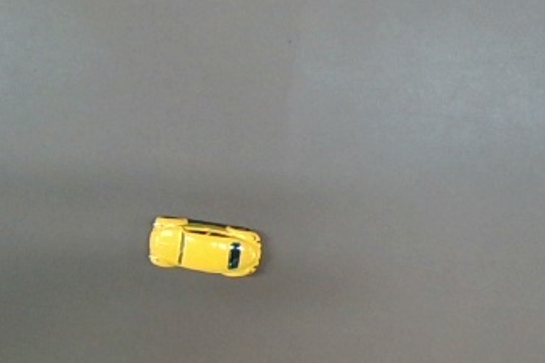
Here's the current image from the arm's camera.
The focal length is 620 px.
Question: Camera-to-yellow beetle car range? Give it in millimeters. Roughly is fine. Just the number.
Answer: 567

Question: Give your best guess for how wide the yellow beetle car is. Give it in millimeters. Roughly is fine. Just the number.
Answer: 45

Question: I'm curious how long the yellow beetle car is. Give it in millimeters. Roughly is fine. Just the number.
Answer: 103

